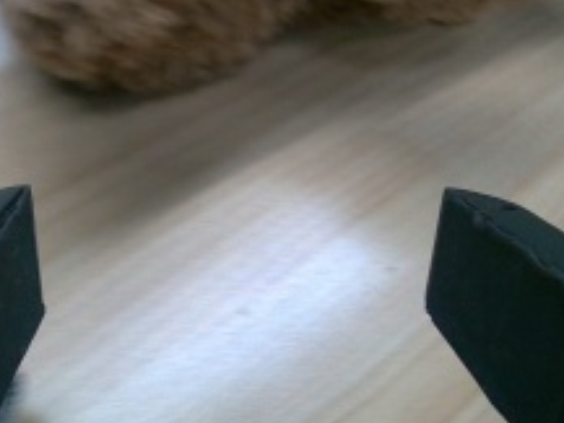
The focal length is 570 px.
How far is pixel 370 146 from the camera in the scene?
23.6cm

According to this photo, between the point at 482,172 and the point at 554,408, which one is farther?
the point at 482,172

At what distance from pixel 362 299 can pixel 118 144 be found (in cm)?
10.7

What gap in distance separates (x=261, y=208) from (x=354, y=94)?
7.8 cm

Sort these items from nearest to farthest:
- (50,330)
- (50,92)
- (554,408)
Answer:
(554,408)
(50,330)
(50,92)

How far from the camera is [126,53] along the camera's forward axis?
0.199 metres

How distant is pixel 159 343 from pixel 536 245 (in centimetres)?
11.5

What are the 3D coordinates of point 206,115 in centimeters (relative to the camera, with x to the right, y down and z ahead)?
(-3.1, -3.9, 23.0)

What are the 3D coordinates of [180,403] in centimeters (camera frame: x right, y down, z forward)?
(-3.0, 5.6, 15.9)

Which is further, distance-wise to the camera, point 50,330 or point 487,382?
point 50,330

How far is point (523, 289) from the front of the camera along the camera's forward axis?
8.7cm

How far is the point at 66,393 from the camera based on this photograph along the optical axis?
15.4 centimetres

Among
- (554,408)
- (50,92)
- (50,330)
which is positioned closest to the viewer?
(554,408)

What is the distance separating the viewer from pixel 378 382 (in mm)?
176

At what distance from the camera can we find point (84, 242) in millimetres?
185

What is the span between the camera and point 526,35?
304mm

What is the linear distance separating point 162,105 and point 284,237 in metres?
0.078

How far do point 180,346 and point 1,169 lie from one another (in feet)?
0.313

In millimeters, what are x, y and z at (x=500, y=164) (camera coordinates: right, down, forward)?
(87, -19, 243)

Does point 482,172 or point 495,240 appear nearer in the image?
point 495,240

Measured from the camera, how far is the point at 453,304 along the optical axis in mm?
105

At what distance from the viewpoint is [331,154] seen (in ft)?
0.755

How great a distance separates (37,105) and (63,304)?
9.2cm
